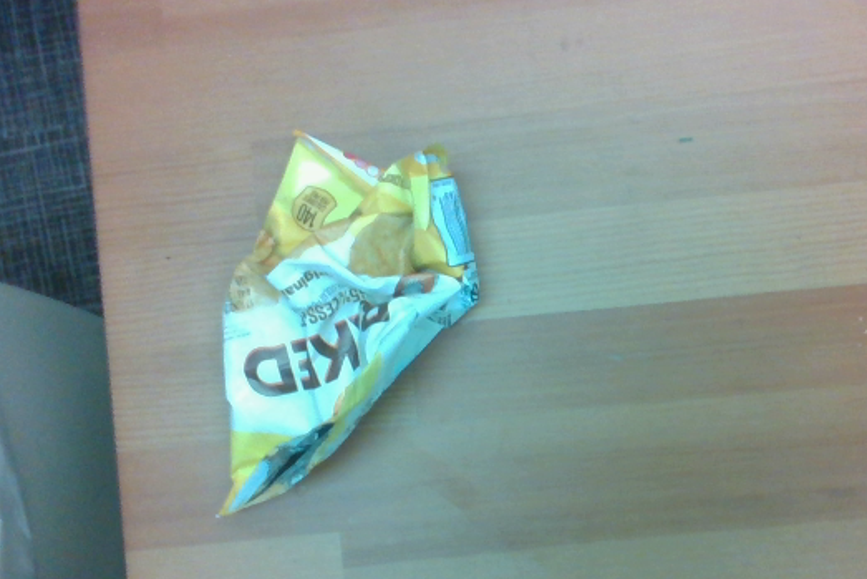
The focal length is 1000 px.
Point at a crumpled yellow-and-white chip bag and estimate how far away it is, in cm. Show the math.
Location: (339, 314)
Opposite edges: (224, 323), (446, 327)
Size in pixels = sqrt((446 - 224)^2 + (327 - 323)^2) = 222 px
Real size: about 9.2 cm
Depth = focal length * real size / size in pixels = 1000 * 9.2 / 222 = 41.4 cm
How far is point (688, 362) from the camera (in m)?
0.437
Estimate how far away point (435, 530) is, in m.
0.439
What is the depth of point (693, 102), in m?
0.438
